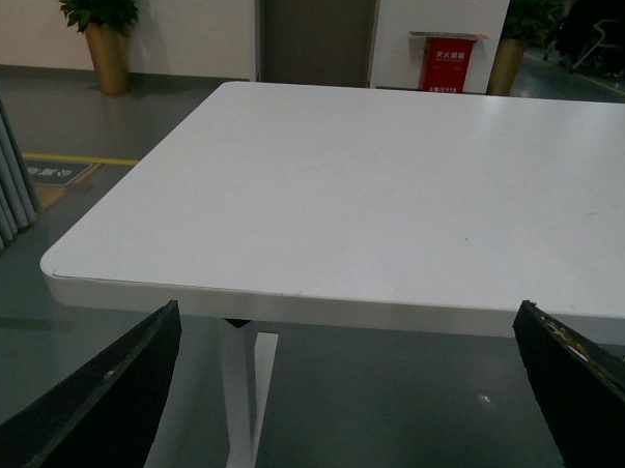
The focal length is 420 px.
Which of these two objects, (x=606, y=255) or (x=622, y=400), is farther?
(x=606, y=255)

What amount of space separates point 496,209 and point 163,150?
1.195ft

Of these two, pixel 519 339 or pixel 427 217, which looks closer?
pixel 519 339

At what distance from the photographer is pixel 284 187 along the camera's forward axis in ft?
1.317

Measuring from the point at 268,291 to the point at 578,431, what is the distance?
7.96 inches

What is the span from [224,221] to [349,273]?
0.120 metres

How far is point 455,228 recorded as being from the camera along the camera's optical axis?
1.144 feet

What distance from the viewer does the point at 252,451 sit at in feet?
2.516

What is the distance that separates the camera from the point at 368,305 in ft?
0.867

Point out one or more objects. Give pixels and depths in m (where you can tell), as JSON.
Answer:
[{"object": "potted plant", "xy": [101, 28]}, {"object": "white bench", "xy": [391, 187], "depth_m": 0.413}]

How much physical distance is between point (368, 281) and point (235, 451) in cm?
61.2

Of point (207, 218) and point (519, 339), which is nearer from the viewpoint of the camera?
point (519, 339)

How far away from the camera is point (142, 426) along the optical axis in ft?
0.270

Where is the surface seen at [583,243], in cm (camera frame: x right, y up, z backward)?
(22.1, -0.8, -33.8)

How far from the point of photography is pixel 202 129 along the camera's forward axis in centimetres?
55.0

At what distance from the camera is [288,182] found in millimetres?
414

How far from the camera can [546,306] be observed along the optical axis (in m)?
0.267

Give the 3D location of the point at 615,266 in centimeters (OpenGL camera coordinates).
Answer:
(22.7, -2.5, -31.0)
